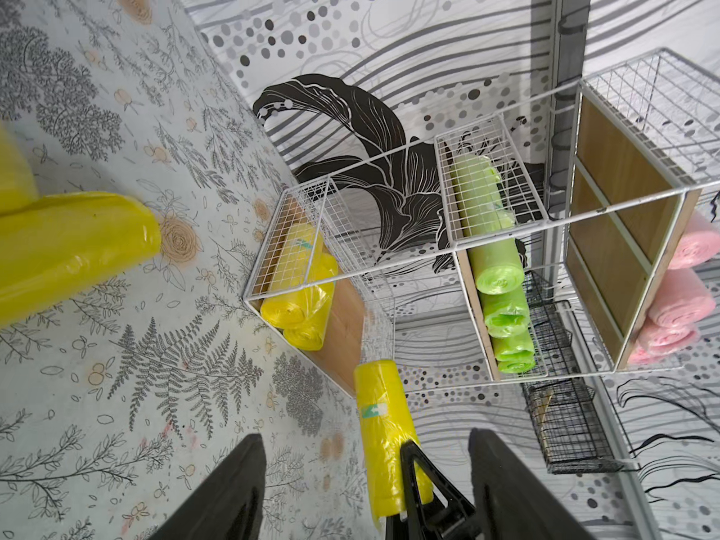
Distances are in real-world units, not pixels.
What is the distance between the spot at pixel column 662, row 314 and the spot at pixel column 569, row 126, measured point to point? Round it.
25 cm
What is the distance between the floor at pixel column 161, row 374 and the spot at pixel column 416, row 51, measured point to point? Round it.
46 cm
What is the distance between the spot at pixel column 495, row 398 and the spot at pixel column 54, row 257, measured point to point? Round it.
80 cm
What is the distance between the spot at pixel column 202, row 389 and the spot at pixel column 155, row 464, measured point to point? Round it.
6 cm
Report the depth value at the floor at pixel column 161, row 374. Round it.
25 cm
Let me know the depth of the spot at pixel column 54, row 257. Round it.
17 cm
